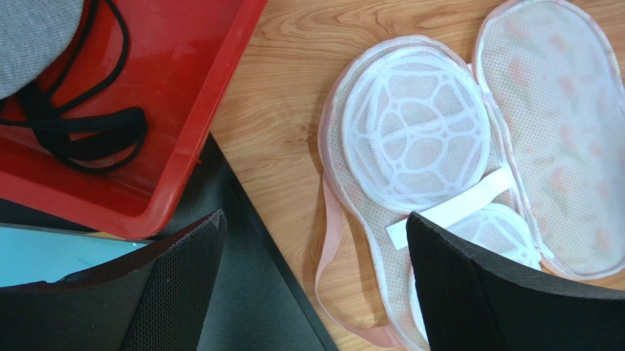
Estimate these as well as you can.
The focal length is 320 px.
The lateral correction needed for the bra located at [33, 36] is to the left.
Along the gripper's pointing direction, the bra located at [33, 36] lies ahead of the fingertips by 128 millimeters.
